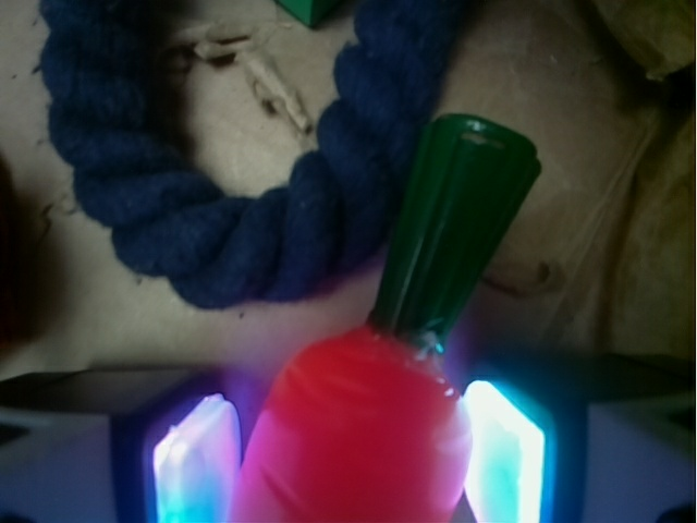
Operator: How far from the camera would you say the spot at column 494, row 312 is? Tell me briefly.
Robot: The spot at column 494, row 312 sits about 6.7 centimeters away.
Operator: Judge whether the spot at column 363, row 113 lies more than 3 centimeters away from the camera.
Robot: yes
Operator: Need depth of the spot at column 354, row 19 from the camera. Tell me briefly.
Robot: Estimated at 6.6 centimeters.
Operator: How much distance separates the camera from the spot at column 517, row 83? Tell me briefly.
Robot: About 6.8 centimeters from the camera.
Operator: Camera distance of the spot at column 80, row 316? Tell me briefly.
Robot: Somewhere near 6.4 centimeters.
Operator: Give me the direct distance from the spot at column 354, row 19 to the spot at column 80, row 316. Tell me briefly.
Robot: Close to 7.6 centimeters.
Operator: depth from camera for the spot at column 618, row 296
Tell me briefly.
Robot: About 6.8 centimeters.
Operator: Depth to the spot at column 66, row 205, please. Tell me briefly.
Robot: Looks like 6.4 centimeters.
